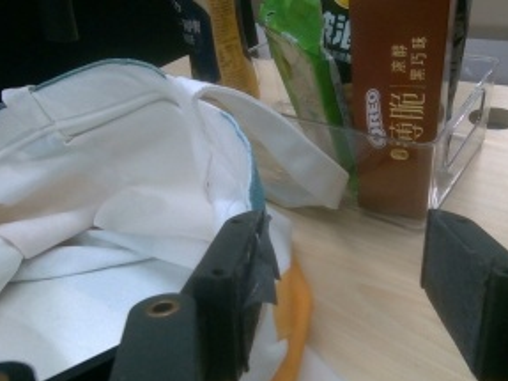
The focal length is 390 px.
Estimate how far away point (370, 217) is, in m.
0.309
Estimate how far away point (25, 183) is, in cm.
30.1
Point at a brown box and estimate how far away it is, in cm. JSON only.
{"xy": [400, 31], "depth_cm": 20.9}
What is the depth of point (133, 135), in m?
0.290
